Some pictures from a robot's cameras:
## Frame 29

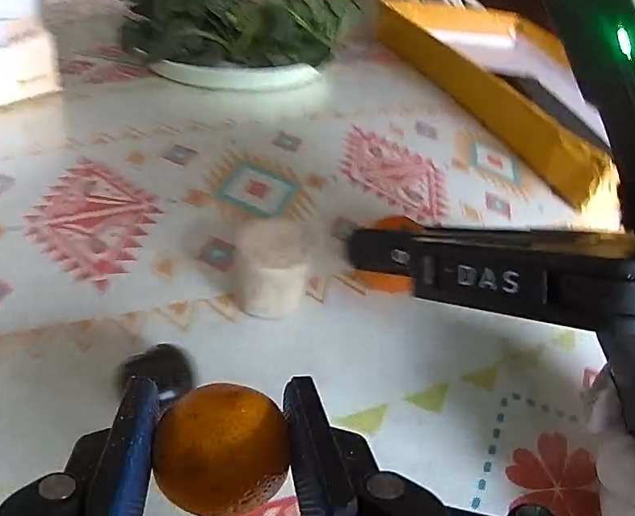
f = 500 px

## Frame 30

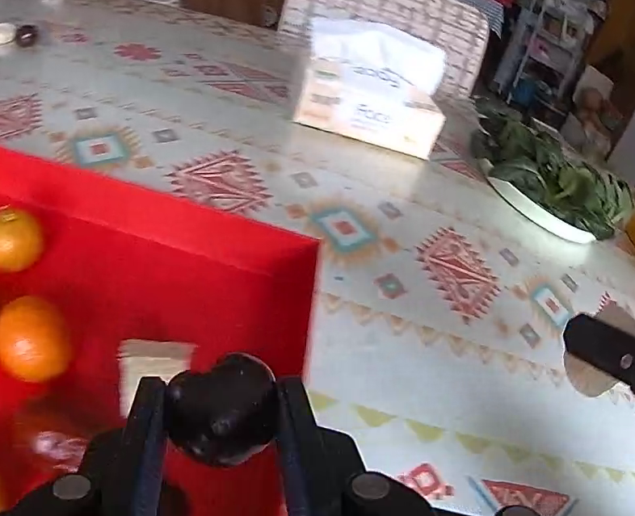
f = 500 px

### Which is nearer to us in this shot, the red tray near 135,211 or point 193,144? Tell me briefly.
Should be the red tray near 135,211.

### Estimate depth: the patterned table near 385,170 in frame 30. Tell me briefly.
About 0.445 m.

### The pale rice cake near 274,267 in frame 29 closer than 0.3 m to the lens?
Yes

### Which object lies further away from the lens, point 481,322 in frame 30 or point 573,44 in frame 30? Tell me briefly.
The more distant is point 573,44 in frame 30.

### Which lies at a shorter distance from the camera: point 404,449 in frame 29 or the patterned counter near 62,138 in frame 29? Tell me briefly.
I'd say point 404,449 in frame 29.

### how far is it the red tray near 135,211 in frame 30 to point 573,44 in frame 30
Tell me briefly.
It's about 4.211 m.

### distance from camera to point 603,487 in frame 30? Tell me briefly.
I'd say 0.255 m.

